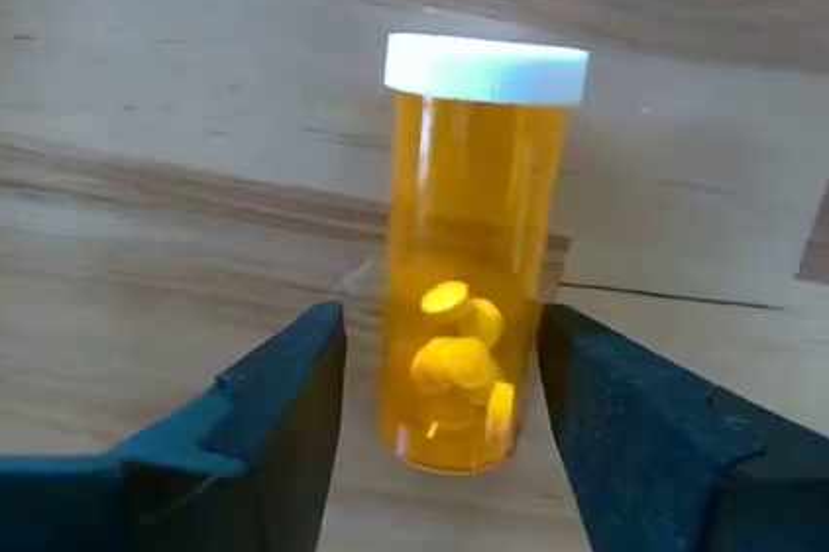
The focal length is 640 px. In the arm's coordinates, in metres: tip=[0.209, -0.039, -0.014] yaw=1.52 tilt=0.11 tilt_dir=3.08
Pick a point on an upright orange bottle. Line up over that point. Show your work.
Upright orange bottle: at (474, 258)
Spot straight below the gripper: (454, 334)
Error right in the image ≈ 0.002 m
Error up in the image ≈ 0.017 m
Image right, in the arm's axes = (cos(yaw), sin(yaw)) = (cos(1.52), sin(1.52)) = (0.051, 0.999)
Image up, in the arm's axes = (-sin(yaw), cos(yaw)) = (-0.999, 0.051)
Move = error right × image right + error up × image up = 0.002 × (0.051, 0.999) + 0.017 × (-0.999, 0.051) = (-0.017, 0.003) m
New position = tip + move = (0.209, -0.039) + (-0.017, 0.003) = (0.192, -0.036) m
Distance to move = √((-0.017)² + 0.003²) = 0.017 m
Already lined up (within 0.02 m)? 0.017 < 0.02, so yes
